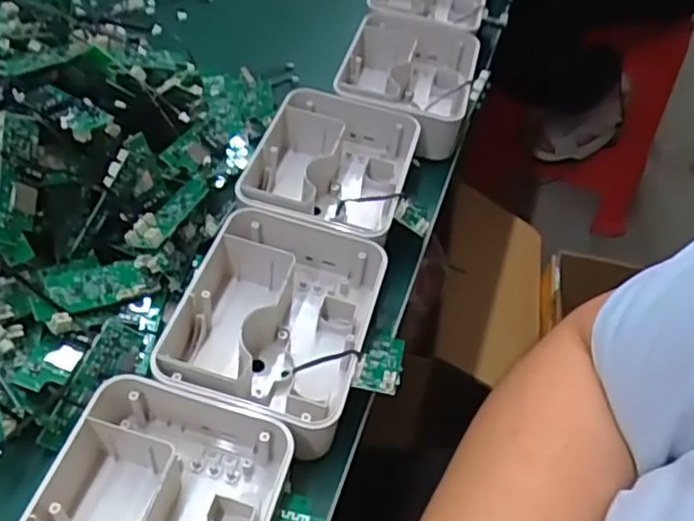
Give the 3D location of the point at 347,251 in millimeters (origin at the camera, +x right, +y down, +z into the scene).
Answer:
(0, -6, 405)

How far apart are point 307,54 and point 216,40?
12.2 cm

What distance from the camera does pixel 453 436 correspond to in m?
0.816

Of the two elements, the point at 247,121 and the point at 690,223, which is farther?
the point at 690,223

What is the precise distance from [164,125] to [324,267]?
0.495 ft

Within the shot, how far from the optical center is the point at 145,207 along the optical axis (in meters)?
0.411

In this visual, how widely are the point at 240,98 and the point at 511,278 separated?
72.4cm

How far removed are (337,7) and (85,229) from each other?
0.465 meters

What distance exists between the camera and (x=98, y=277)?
0.371 meters

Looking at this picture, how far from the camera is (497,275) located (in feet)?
3.683

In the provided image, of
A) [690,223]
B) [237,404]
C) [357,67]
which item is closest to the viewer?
[237,404]

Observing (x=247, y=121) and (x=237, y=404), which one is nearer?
(x=237, y=404)

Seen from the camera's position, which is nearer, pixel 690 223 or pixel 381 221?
pixel 381 221

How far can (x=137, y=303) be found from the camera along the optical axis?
38.6cm

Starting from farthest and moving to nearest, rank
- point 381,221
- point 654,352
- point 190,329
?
point 381,221
point 190,329
point 654,352

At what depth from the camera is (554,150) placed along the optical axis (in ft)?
4.337

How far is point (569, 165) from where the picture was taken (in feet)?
4.418

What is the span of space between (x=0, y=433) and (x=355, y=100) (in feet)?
1.008

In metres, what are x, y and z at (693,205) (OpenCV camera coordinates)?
(0.828, -0.131, 1.620)

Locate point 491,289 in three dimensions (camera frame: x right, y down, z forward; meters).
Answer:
(0.243, 0.049, 1.133)

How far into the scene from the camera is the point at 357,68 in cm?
53.2

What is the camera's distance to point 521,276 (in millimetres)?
1121

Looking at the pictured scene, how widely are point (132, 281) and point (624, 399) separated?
263mm
